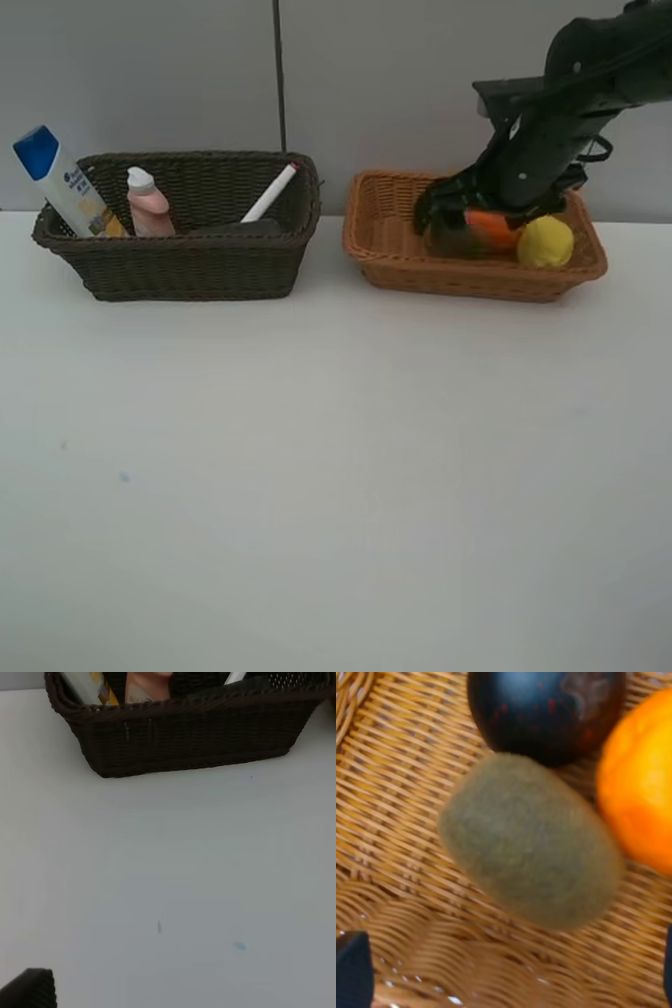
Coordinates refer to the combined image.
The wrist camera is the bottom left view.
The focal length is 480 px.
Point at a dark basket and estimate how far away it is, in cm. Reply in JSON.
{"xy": [191, 731], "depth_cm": 39.4}
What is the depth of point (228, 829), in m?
0.400
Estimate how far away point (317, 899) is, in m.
0.359
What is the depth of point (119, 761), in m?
0.407
